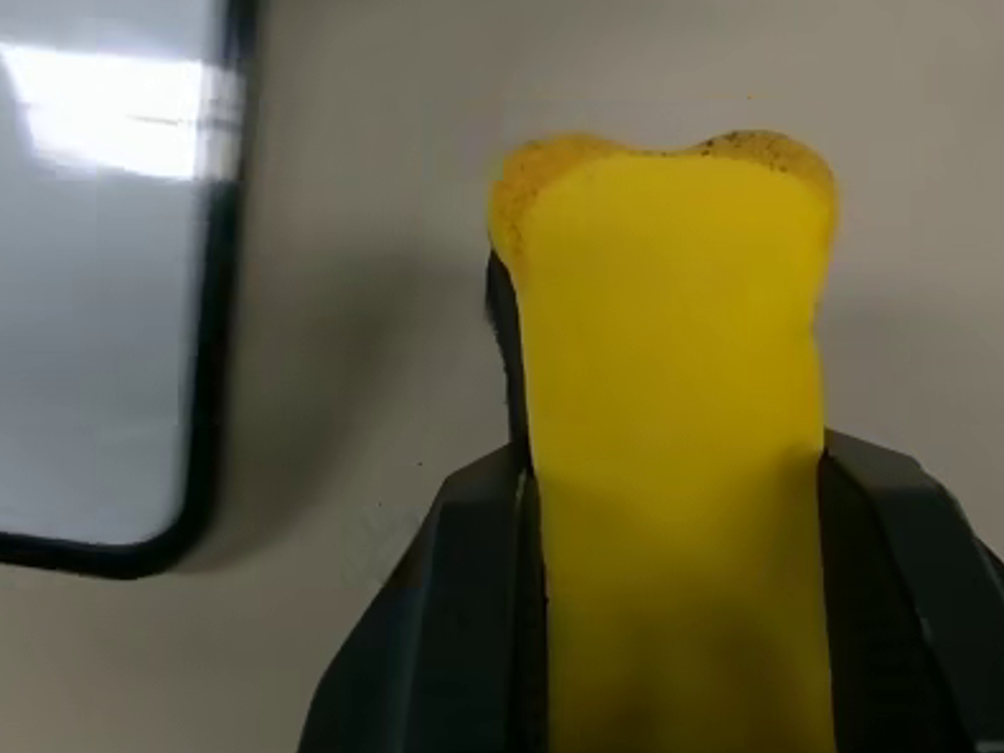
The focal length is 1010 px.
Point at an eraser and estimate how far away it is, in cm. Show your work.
Location: (667, 487)
Opposite edges: (539, 502), (816, 495)
Size in pixels = sqrt((816 - 539)^2 + (502 - 495)^2) = 277 px
Real size ≈ 2.5 cm
Distance = focal length * real size / size in pixels = 1010 * 2.5 / 277 = 9.1 cm
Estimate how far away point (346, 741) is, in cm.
6.3
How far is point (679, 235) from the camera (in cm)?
9.4
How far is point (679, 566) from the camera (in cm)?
8.9
